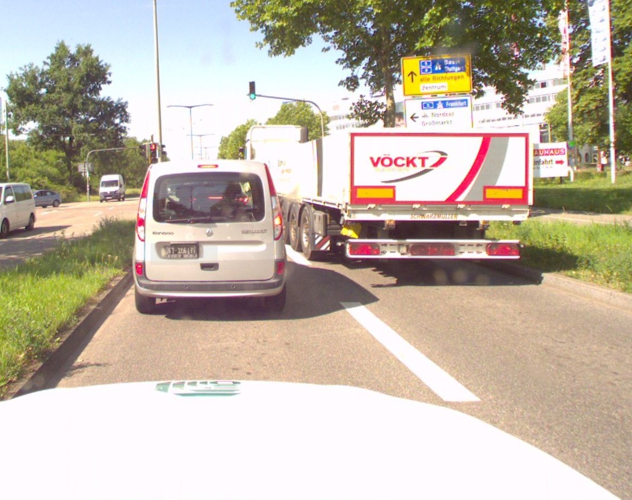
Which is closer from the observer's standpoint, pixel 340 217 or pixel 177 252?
pixel 177 252

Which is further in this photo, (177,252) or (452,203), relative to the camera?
(452,203)

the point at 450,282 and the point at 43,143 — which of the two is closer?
the point at 450,282

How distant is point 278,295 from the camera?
236 inches

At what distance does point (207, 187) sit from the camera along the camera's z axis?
814 cm

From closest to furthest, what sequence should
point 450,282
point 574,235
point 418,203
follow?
point 418,203 < point 450,282 < point 574,235

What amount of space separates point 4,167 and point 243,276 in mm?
50834

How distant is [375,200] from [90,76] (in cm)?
7230

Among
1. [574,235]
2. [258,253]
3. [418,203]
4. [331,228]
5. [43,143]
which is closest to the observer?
[258,253]

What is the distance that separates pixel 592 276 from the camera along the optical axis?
326 inches

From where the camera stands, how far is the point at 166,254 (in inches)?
224

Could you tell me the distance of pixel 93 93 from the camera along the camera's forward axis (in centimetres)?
6759

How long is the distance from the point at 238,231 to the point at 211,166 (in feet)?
2.95

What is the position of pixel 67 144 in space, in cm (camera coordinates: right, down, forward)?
(-3584, -1458, 6938)

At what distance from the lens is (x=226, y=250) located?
605cm

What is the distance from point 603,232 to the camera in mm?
12084

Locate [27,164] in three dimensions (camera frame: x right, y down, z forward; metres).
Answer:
(-33.33, -9.38, 54.79)

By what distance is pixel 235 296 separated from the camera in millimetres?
6519

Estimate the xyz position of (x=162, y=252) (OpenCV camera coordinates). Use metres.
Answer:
(-1.72, 0.04, 5.67)

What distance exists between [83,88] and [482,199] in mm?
71732

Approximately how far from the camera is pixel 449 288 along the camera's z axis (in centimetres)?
801

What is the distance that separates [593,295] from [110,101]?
6934 cm

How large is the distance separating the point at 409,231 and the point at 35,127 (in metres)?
71.4
